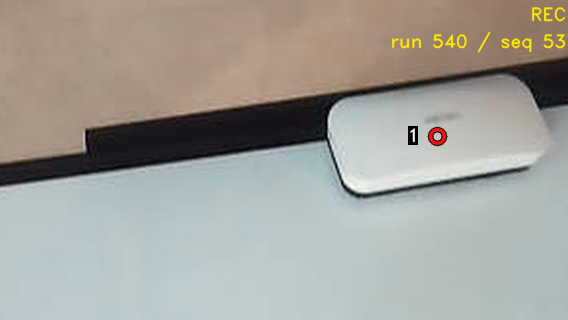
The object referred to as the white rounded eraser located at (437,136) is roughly 0.135 meters long.
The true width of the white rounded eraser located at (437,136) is 0.060 meters.
